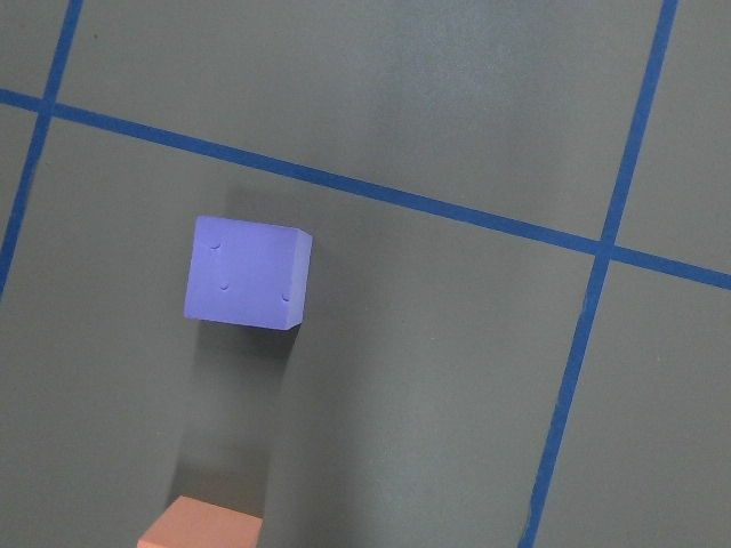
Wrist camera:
What distance is the surface at (529, 154) from the camera at in centimetres? Leave out the unit.
=> 36.2
Give me the depth of the surface at (517, 168). Give it in centimetres. Leave out the unit.
=> 36.2
How far apart are the surface at (345, 291) and the surface at (482, 384) in real space, point to point in centimetres? Leave out the unit.
=> 11.4
